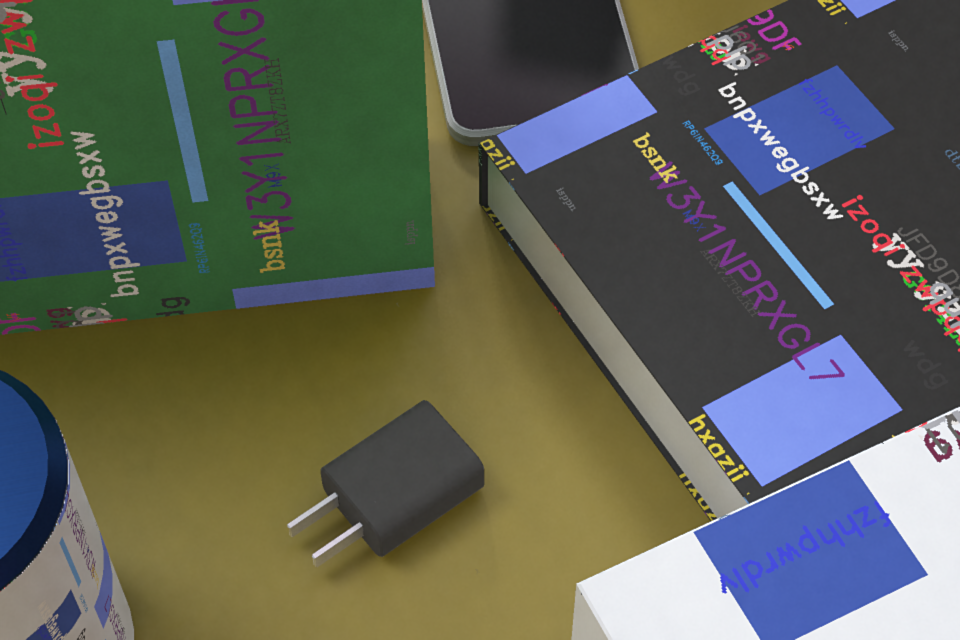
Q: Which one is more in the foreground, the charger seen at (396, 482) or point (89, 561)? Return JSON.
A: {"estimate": "point (89, 561)"}
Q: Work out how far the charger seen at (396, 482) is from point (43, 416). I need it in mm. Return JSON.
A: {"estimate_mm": 127}
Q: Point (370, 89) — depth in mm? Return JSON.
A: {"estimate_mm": 528}
